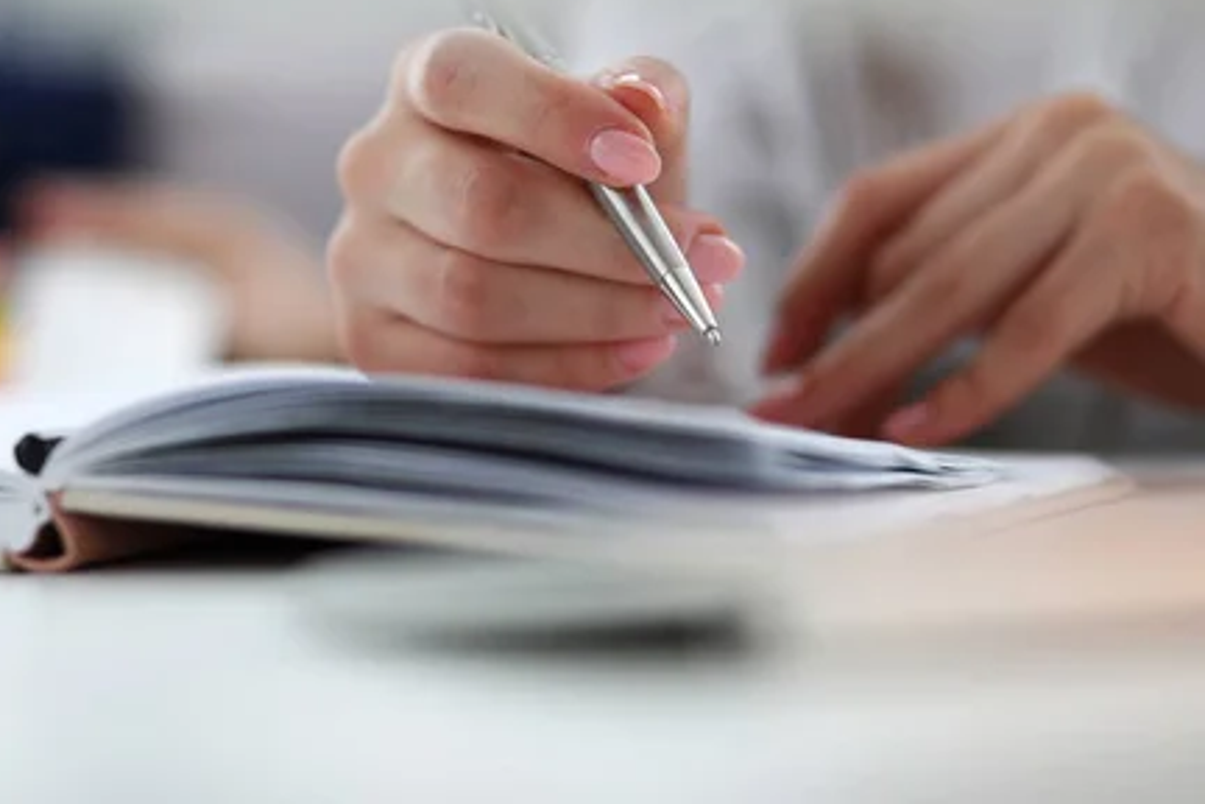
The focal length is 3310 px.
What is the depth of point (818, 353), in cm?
82.2
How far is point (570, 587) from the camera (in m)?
0.609
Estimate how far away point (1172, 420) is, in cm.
90.8
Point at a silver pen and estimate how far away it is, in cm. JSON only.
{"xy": [626, 205], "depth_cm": 69.7}
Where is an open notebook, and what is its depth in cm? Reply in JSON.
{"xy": [313, 478], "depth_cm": 66.9}
